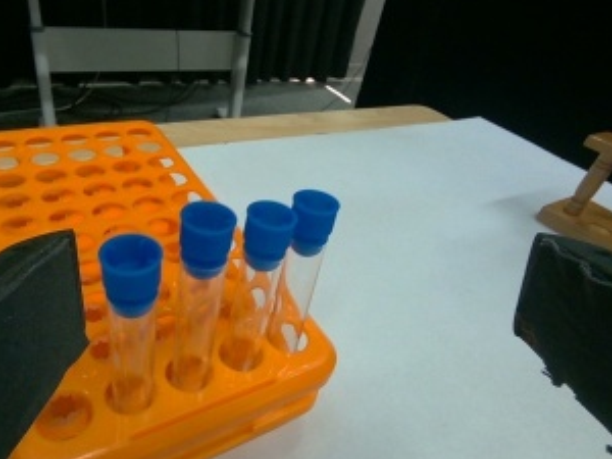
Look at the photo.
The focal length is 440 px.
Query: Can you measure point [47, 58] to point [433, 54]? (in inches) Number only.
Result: 49.6
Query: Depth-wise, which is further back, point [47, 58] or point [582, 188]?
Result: point [47, 58]
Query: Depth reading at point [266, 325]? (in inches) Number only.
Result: 6.7
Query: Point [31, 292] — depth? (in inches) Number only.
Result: 2.6
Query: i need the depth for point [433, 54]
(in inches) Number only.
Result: 54.7
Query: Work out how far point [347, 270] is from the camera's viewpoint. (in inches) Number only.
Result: 12.4
